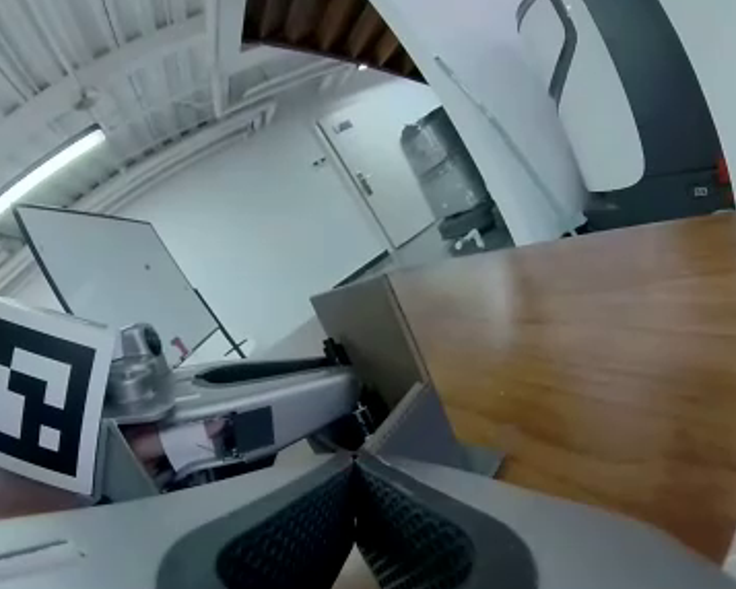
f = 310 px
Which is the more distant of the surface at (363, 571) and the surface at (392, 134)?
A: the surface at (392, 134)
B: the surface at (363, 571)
A: the surface at (392, 134)

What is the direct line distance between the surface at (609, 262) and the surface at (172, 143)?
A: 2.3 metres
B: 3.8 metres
B: 3.8 metres

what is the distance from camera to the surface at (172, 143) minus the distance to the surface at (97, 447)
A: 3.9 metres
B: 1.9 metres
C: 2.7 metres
C: 2.7 metres

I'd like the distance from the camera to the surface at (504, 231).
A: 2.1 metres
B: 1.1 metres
A: 2.1 metres

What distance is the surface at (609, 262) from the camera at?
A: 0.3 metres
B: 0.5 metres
A: 0.3 metres

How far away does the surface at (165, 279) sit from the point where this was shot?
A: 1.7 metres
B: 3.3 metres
A: 1.7 metres

